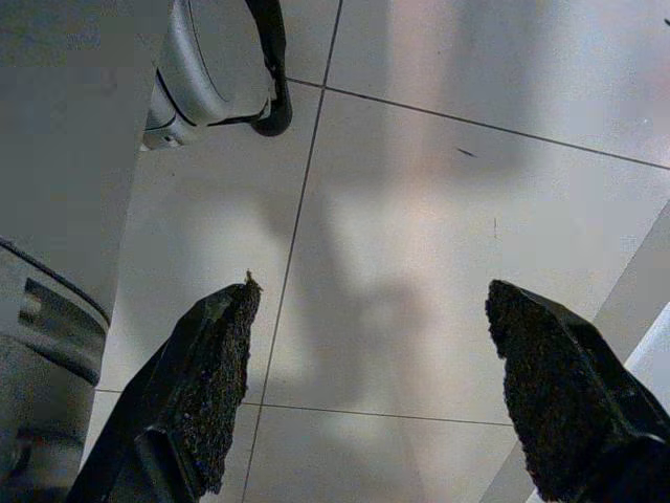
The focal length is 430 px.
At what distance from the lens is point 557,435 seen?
3.23 inches

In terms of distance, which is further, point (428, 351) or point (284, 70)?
point (428, 351)

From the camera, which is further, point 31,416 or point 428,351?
point 428,351

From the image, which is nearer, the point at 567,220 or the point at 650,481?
the point at 650,481

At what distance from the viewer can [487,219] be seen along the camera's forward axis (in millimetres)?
640

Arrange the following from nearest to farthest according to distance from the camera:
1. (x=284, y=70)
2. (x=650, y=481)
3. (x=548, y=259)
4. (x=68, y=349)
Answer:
1. (x=650, y=481)
2. (x=68, y=349)
3. (x=284, y=70)
4. (x=548, y=259)

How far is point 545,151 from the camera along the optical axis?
24.03 inches

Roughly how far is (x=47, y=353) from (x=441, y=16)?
575mm

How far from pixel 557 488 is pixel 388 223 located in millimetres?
558

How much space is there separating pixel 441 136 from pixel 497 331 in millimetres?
519

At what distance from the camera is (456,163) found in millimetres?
605

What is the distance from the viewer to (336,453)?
868 millimetres

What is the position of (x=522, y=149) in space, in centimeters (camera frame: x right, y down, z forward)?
(26.9, -13.9, 60.6)

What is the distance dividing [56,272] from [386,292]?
600 millimetres

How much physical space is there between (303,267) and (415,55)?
1.106 ft

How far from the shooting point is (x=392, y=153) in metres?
0.594

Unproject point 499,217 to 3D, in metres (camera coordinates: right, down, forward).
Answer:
(0.249, -0.044, 0.641)

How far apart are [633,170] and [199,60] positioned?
2.185 ft

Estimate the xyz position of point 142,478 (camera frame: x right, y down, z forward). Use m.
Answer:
(-0.031, 0.037, 0.067)

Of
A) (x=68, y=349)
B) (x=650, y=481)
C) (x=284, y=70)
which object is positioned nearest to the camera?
(x=650, y=481)

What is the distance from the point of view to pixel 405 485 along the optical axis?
0.906m

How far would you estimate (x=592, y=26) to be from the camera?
547 millimetres

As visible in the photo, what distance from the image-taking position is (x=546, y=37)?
550 mm
